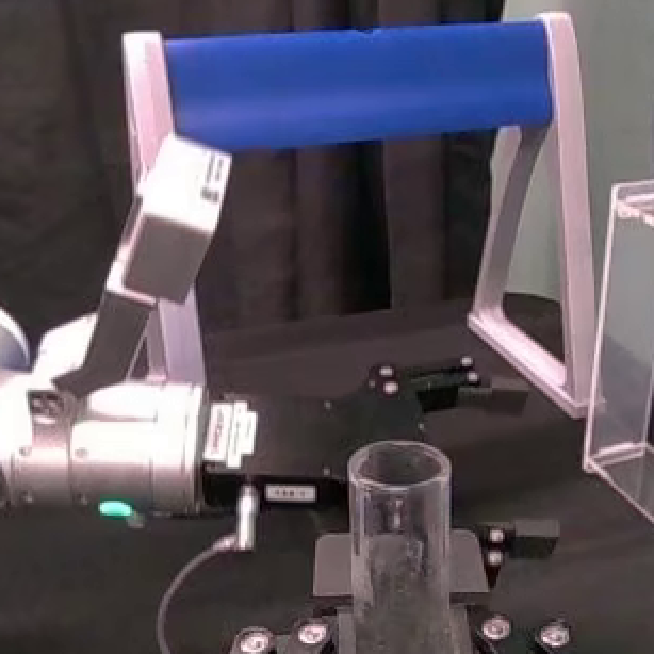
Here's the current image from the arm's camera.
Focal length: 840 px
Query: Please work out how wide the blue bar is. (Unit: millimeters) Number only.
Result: 70
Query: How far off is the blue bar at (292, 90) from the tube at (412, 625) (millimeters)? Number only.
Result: 423
